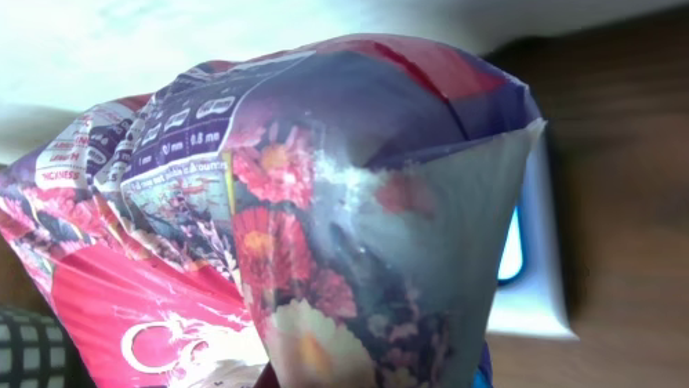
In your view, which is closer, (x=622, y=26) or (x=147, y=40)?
(x=622, y=26)

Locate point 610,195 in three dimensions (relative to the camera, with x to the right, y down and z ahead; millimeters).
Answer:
(138, 1, 227)

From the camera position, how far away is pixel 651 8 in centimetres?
22.8

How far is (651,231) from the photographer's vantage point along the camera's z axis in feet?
0.703

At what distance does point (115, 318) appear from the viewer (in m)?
0.114

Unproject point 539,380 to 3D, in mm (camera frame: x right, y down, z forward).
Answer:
(102, 97, 231)

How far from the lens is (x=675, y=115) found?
217mm

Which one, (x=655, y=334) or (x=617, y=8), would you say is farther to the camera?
(x=617, y=8)

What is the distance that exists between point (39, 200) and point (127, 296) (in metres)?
0.032

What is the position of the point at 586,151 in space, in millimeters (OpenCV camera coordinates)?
(131, -23, 238)

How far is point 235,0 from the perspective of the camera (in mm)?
235

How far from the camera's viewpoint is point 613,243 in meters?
0.223

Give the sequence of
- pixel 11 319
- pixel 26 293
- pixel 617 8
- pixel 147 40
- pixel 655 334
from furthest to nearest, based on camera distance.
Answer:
1. pixel 26 293
2. pixel 11 319
3. pixel 147 40
4. pixel 617 8
5. pixel 655 334

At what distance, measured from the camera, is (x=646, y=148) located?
0.727 ft

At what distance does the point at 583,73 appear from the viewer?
0.246 metres

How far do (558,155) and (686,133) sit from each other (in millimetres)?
59

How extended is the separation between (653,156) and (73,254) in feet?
0.816

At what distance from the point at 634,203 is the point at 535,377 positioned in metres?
0.103

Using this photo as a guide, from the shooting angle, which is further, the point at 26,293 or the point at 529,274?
the point at 26,293

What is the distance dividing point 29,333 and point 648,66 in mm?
540

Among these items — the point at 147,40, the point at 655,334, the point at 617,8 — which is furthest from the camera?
the point at 147,40

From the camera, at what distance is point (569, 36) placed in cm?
25.5
